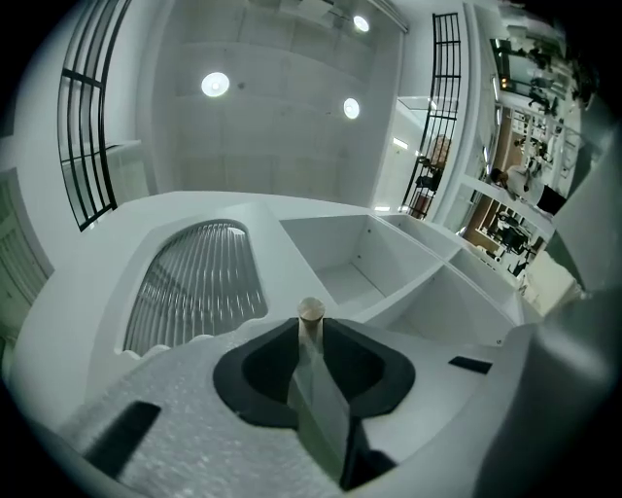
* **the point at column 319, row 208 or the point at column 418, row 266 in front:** point at column 418, row 266
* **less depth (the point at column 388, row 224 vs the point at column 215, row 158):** point at column 388, row 224
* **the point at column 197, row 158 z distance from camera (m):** 2.70
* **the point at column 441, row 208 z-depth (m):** 2.84
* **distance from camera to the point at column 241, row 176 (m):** 3.43
